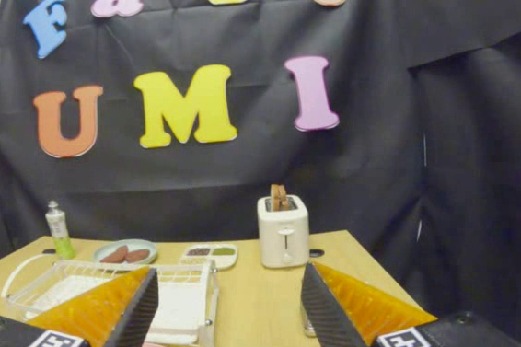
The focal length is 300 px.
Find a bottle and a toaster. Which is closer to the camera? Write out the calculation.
Bottle: at (56, 217), depth: about 72.5 cm
Toaster: at (281, 224), depth: about 65.6 cm
Compare the depths: 65.6 < 72.5
Closer: toaster
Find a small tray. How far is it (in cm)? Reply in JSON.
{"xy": [203, 251], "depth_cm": 79.0}
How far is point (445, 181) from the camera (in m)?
0.817
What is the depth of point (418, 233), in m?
0.954
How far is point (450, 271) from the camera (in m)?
0.731
